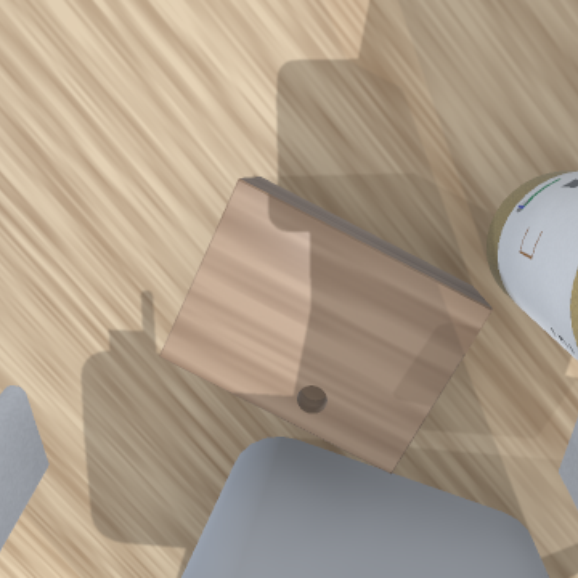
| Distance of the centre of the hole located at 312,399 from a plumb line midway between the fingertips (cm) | 1.2 |
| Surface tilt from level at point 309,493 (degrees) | 90 |
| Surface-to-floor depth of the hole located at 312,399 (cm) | 0.9 |
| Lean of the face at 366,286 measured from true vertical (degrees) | 90 |
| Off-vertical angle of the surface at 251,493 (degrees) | 0 |
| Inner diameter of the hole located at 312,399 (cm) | 0.8 |
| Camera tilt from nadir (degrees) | 16 |
